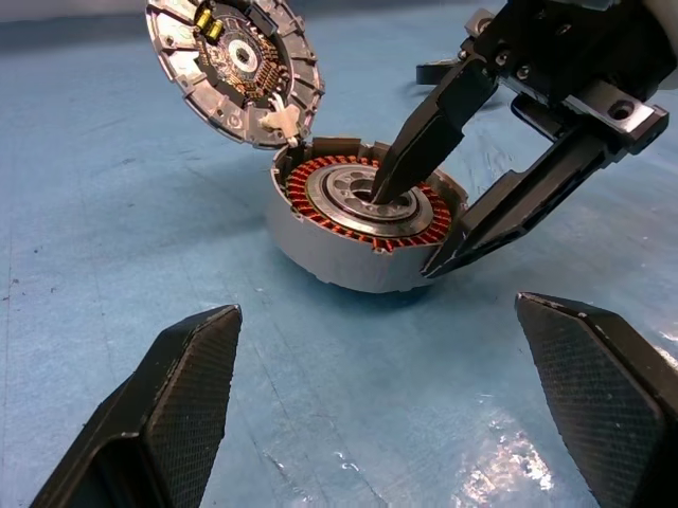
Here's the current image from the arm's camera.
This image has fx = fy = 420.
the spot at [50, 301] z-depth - 18.0 centimetres.
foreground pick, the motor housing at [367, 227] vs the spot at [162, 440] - The spot at [162, 440].
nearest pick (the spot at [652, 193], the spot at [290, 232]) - The spot at [290, 232].
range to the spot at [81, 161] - 26.2 centimetres.
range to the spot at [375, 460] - 13.7 centimetres.
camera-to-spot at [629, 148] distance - 13.6 centimetres.
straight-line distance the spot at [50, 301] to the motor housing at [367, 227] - 14.2 centimetres.
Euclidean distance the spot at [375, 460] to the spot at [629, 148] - 13.3 centimetres.
